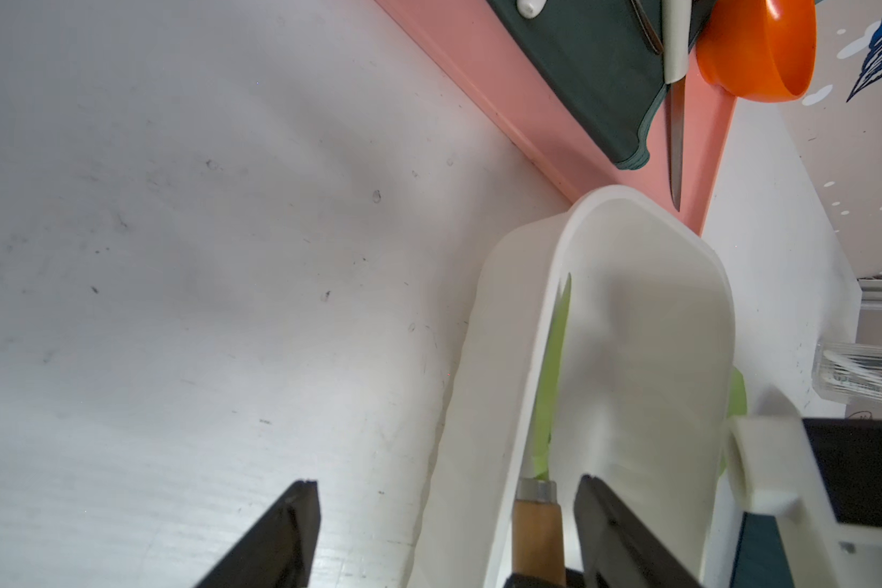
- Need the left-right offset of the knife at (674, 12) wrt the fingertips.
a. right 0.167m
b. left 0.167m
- a. right 0.167m
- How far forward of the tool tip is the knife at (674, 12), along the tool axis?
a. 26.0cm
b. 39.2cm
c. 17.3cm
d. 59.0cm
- a. 26.0cm
